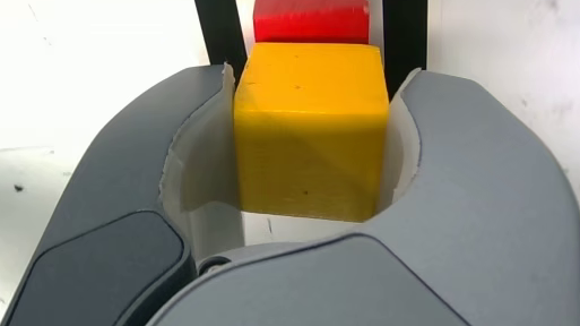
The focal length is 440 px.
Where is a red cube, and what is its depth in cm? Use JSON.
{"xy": [319, 8], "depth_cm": 15.3}
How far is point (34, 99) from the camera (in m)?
0.233
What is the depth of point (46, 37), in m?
0.213
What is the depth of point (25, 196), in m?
0.274
